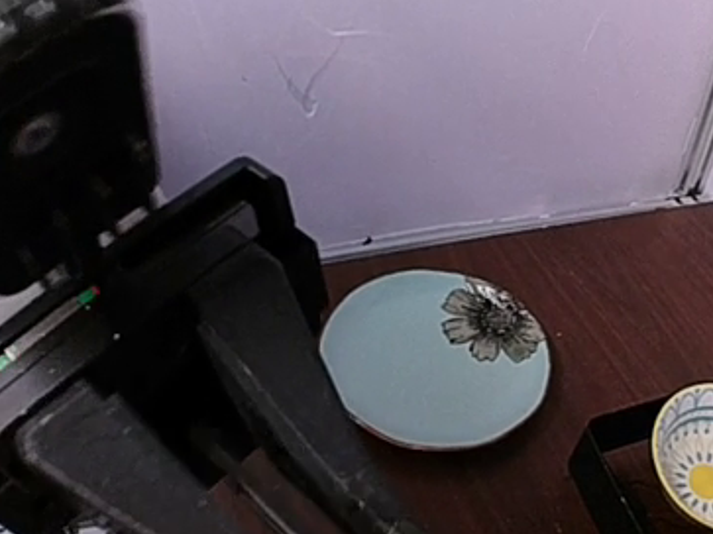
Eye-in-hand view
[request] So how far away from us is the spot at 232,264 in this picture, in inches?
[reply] 5.6 in
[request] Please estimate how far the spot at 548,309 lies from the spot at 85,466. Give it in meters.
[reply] 0.561 m
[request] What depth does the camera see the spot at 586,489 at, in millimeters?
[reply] 439 mm
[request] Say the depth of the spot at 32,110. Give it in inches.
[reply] 3.3 in
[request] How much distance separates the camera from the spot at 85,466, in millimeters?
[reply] 112 mm
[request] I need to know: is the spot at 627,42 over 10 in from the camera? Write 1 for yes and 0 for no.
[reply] 1
